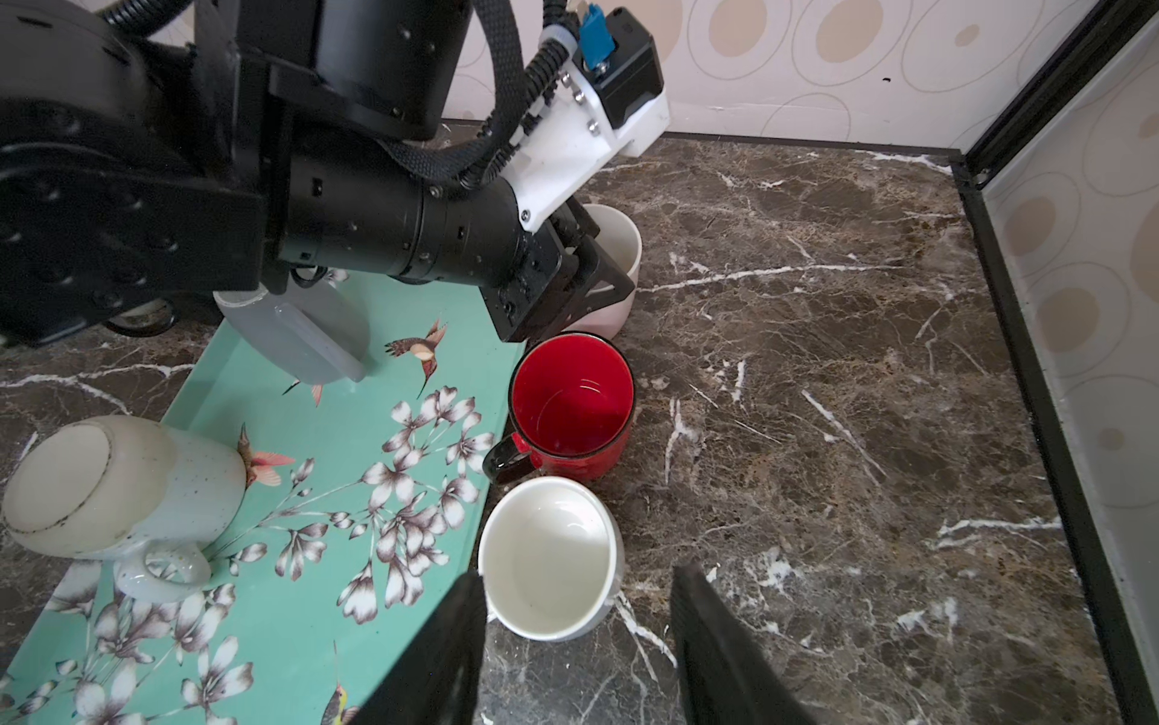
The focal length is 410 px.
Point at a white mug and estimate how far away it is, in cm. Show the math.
Pixel: (549, 545)
Opposite edges: (478, 559), (624, 559)
Span in the image = 624 - 478 = 146 px
Physical span: about 8.4 cm
Distance = focal length * physical span / span in the image = 410 * 8.4 / 146 = 23.6 cm
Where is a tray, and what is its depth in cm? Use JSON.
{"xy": [332, 580], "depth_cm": 31.0}
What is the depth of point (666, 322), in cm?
39.4
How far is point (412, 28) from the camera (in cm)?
12.3
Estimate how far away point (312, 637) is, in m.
0.295
